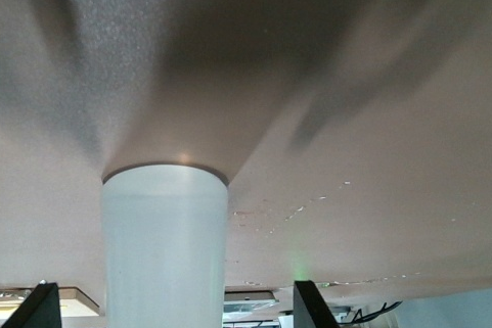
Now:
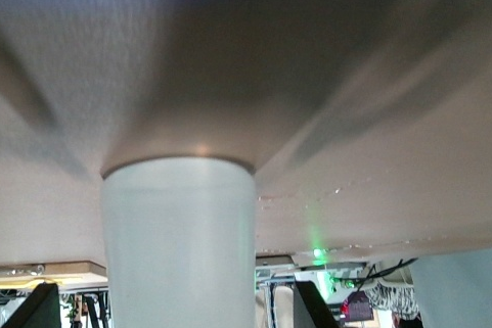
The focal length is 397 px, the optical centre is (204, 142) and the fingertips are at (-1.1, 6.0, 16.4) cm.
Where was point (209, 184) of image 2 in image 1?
[189, 193]
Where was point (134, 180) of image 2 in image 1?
[129, 184]
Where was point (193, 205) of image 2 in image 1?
[176, 214]
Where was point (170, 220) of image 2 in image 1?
[157, 228]
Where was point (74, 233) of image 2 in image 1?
[68, 247]
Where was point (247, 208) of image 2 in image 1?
[220, 221]
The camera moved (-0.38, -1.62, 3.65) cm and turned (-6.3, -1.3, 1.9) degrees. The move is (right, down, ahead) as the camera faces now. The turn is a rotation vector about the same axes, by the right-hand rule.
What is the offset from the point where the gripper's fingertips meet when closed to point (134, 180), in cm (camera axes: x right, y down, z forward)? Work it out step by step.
In image 1: (129, 184)
Lens distortion: small
Corrected for the turn = (129, 184) rotated by (6.3, 1.3, -1.9) degrees = (139, 142)
Shift in y = 142 − 180 = -38 px
Pixels from centre = 142 − 142 = 0 px
Depth = (focal length × move down − pixels from centre × move ahead) / shift = (397 × (-1.62) − 0 × 3.65) / (-38) = (-643.14 − 0) / (-38) = -643.14 / (-38) = 16.9 cm
Right of the camera = (x − centre x) × depth / focal length = (134 − 204) × 16.9 / 397 = -3.0 cm
Down from the camera = (y − centre y) × depth / focal length = (180 − 142) × 16.9 / 397 = 1.6 cm
Offset = (right, down, depth) − fingertips = (-3.0, 1.6, 16.9) − (-1.1, 6.0, 16.4) = (-1.9, -4.4, 0.5) cm
Between the fingers? no
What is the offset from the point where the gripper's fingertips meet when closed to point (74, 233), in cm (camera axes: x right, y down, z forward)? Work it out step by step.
In image 1: (68, 247)
Lens distortion: small
Corrected for the turn = (68, 247) rotated by (6.3, 1.3, -1.9) degrees = (84, 205)
Shift in y = 205 − 233 = -28 px
Pixels from centre = 205 − 142 = 63 px
Depth = (focal length × move down − pixels from centre × move ahead) / shift = (397 × (-1.62) − 63 × 3.65) / (-28) = (-643.14 − 229.95) / (-28) = -873.09 / (-28) = 31.2 cm
Right of the camera = (x − centre x) × depth / focal length = (74 − 204) × 31.2 / 397 = -10.2 cm
Down from the camera = (y − centre y) × depth / focal length = (233 − 142) × 31.2 / 397 = 7.2 cm
Offset = (right, down, depth) − fingertips = (-10.2, 7.2, 31.2) − (-1.1, 6.0, 16.4) = (-9.1, 1.2, 14.8) cm
Between the fingers? no
